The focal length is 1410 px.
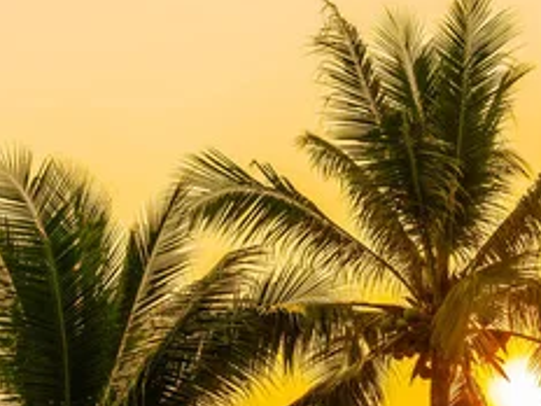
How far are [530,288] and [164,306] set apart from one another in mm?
4725

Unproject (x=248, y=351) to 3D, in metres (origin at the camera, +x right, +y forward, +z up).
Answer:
(-0.28, 18.20, -1.90)

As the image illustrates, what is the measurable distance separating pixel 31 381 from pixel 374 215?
4.90 m

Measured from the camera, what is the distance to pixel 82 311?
17959mm

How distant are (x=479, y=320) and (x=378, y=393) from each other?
2.28 meters

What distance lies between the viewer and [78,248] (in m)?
18.1

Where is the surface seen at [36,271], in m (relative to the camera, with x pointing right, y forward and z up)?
(-2.94, 17.94, -0.86)

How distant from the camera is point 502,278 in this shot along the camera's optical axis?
16.3m

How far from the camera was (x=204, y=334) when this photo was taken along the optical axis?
17.7m

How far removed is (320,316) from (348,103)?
10.5ft

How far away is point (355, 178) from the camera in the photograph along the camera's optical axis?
61.4 ft

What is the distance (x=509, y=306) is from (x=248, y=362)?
3499 millimetres

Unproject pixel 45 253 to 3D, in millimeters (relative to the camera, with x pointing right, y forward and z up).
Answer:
(-2825, 17950, -631)

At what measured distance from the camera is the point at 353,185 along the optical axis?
18.9 meters

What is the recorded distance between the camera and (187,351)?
17.7m

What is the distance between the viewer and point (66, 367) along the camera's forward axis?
17608 mm

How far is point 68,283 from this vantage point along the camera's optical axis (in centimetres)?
1795

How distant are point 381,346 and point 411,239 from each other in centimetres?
149
